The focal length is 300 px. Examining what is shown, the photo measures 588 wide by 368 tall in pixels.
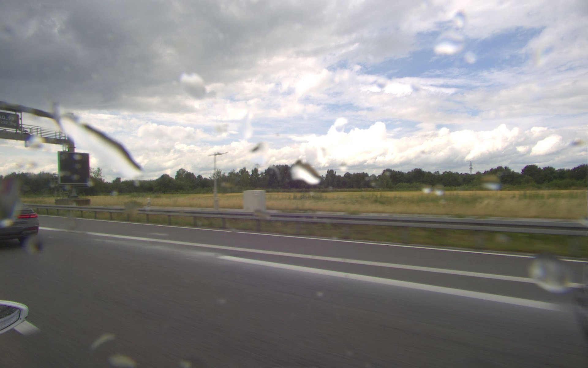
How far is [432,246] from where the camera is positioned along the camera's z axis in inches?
358

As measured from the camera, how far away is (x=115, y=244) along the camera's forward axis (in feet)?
30.0

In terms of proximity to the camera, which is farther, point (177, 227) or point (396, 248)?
point (177, 227)

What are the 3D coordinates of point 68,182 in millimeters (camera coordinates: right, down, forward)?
(-21971, -712, 29294)

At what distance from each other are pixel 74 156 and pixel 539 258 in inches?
1409

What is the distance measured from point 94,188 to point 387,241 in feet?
105

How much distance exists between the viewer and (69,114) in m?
29.7

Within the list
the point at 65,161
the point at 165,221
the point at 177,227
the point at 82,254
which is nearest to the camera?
the point at 82,254

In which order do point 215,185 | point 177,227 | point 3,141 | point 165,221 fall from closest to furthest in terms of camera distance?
point 177,227
point 165,221
point 215,185
point 3,141

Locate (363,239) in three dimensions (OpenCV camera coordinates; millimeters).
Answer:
(2405, 1677, 10473)

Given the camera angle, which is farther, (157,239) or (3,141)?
(3,141)

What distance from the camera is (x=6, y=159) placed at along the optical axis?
26.3 metres

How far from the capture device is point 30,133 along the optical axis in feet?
89.3

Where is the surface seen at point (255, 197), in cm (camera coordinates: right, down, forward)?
(-225, 46, 1737)

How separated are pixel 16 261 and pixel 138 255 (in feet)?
10.0

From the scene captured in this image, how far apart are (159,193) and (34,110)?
36.0 m

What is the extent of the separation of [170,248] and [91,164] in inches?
1122

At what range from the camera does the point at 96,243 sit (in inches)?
374

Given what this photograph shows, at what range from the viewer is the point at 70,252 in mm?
8312

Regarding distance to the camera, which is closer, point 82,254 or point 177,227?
point 82,254

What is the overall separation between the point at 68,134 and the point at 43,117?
8.72 ft

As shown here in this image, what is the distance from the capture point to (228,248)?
27.6ft

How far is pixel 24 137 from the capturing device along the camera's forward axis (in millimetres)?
26990
